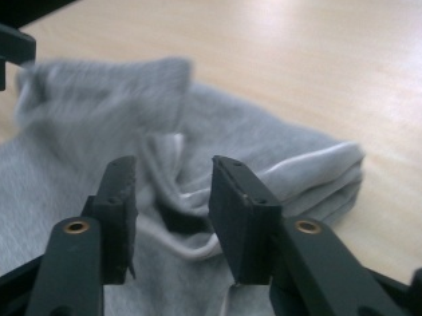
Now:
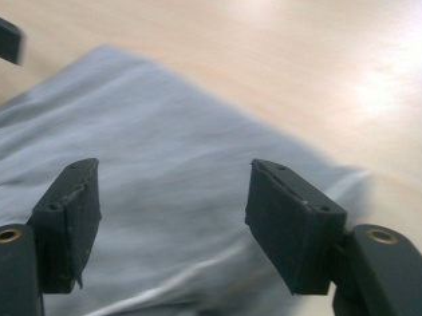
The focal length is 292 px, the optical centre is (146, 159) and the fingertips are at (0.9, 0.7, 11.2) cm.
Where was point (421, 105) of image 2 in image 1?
[417, 95]
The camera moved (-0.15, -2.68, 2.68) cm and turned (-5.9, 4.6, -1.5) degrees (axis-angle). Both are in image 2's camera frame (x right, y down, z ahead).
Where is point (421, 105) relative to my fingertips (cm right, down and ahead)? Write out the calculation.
Match in image 1: (417, 95)
Lens distortion: small
With the camera's turn undone = (417, 95) rotated by (5.9, -4.6, 1.5) degrees = (384, 75)
Parallax in x = 384 − 421 = -37 px
Pixels from centre = 384 − 146 = 238 px
Depth = (focal length × move right − pixels from centre × move ahead) ÷ parallax = (292 × (-0.15) − 238 × 2.68) ÷ (-37) = (-43.8 − 637.84) ÷ (-37) = -681.64 ÷ (-37) = 18.4 cm
Right of the camera = (x − centre x) × depth ÷ focal length = (421 − 146) × 18.4 ÷ 292 = 17.3 cm
Down from the camera = (y − centre y) × depth ÷ focal length = (105 − 159) × 18.4 ÷ 292 = -3.4 cm
Offset = (right, down, depth) − fingertips = (17.3, -3.4, 18.4) − (0.9, 0.7, 11.2) = (16.4, -4.1, 7.2) cm
Between the fingers? no
